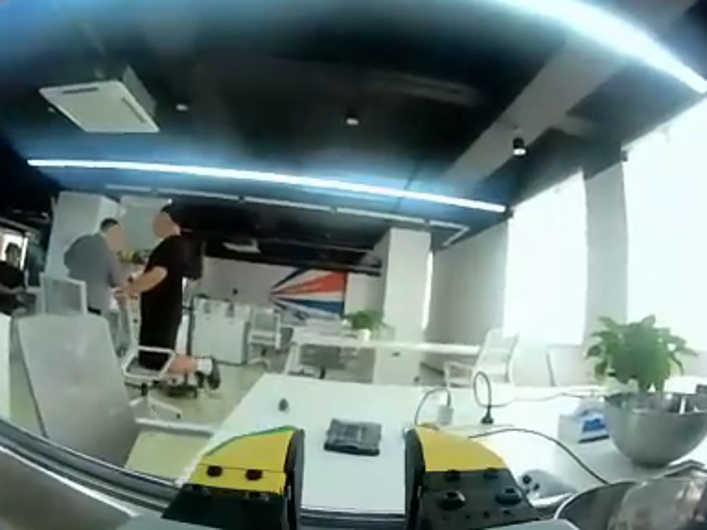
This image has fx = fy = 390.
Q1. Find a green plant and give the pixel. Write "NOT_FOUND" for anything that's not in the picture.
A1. (639, 359)

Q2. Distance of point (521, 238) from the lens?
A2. Approximately 4.96 m

